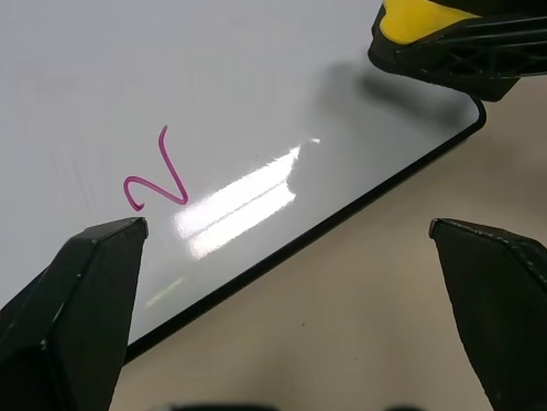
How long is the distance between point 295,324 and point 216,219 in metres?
0.06

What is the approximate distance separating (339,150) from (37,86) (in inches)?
5.61

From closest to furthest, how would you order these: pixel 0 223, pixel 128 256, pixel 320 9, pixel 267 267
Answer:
pixel 128 256 → pixel 0 223 → pixel 267 267 → pixel 320 9

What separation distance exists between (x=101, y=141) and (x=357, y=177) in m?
0.12

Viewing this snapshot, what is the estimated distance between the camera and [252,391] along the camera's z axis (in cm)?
16.7

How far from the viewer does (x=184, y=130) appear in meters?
0.20

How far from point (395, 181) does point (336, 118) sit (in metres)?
0.05

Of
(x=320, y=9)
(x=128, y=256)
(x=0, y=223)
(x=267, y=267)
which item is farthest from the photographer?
(x=320, y=9)

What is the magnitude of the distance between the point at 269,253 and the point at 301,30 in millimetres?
127

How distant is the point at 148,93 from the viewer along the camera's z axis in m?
0.19

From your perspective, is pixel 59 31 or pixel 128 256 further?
pixel 59 31

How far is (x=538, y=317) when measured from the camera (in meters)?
0.07

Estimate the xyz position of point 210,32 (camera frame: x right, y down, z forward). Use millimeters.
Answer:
(-31, -86, 215)

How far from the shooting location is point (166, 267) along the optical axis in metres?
0.18

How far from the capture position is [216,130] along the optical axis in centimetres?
20.1

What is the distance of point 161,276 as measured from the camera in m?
0.17

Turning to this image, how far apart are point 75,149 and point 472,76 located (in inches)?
6.56

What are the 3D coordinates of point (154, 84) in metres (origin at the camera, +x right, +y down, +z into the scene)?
(-0.054, -0.055, 0.195)

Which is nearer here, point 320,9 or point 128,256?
point 128,256

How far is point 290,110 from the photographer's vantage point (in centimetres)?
22.1

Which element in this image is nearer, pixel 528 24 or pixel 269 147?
pixel 528 24

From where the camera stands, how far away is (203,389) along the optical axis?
169mm

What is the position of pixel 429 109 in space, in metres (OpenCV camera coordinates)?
(0.092, -0.057, 0.260)
